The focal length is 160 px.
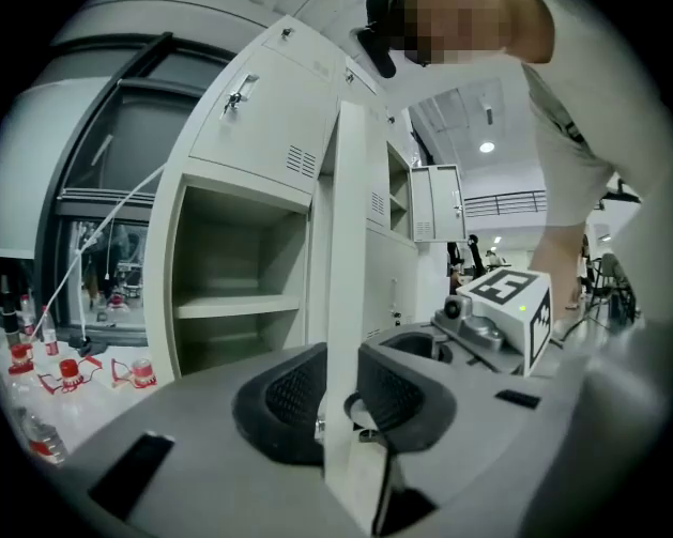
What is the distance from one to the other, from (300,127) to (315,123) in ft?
0.189

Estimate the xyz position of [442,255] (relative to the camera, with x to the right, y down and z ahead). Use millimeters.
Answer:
(691, -90, 939)

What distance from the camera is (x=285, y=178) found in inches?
11.23

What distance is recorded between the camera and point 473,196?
15.617 feet

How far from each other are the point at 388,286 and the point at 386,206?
28.5 cm

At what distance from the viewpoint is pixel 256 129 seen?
233mm

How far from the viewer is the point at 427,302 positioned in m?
0.746

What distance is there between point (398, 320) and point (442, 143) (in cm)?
604.5

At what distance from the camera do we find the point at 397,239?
59.7 cm

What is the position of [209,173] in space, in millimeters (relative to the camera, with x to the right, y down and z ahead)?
(-201, -149, 194)

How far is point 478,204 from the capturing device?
4.662 m

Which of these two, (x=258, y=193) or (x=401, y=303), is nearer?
(x=258, y=193)

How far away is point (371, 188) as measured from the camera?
1.581 feet

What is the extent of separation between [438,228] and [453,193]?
20.6cm

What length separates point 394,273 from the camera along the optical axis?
1.898 ft

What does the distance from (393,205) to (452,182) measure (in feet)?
1.105

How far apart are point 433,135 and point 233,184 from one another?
574.6 cm

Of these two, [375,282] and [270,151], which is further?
[375,282]

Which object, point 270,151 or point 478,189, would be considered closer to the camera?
point 270,151

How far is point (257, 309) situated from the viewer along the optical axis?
0.298m

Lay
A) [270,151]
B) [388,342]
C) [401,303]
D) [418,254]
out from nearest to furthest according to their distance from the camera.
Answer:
[388,342] → [270,151] → [401,303] → [418,254]

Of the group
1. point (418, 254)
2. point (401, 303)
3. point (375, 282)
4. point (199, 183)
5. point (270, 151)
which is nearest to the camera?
point (199, 183)

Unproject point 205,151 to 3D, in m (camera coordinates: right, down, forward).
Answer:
(-0.211, -0.189, 0.183)
